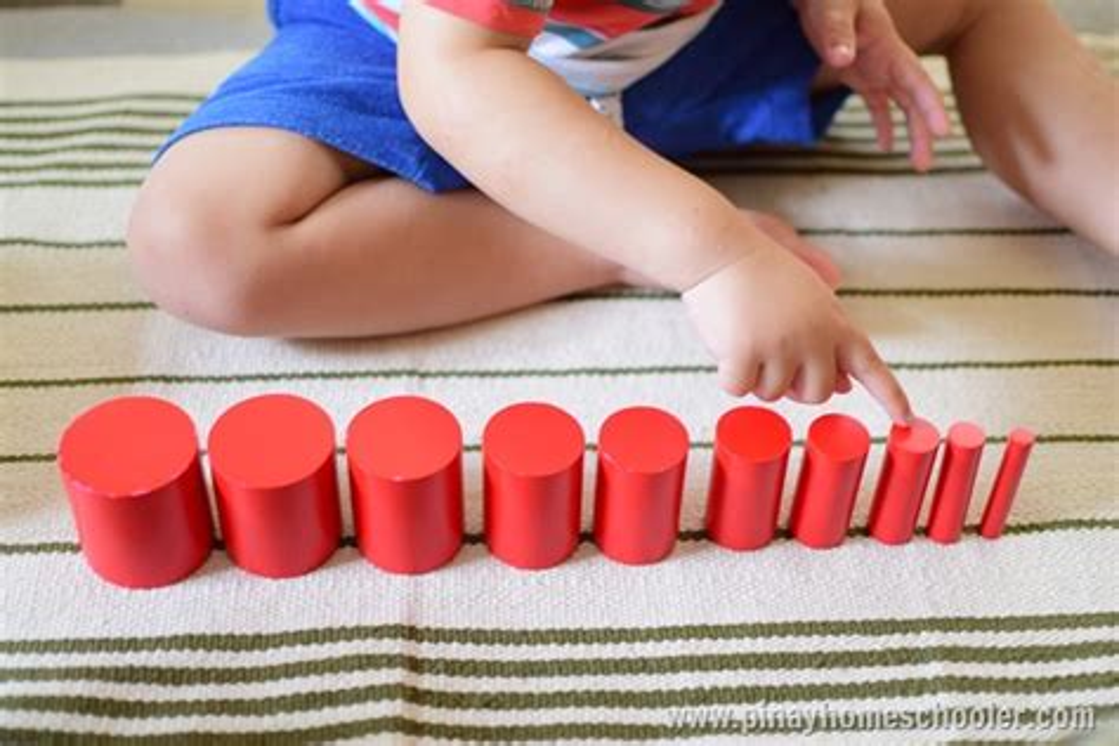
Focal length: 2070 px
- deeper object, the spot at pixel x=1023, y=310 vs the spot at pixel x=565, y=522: the spot at pixel x=1023, y=310
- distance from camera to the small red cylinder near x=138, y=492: 30.6in
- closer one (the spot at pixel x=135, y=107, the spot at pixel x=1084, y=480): the spot at pixel x=1084, y=480
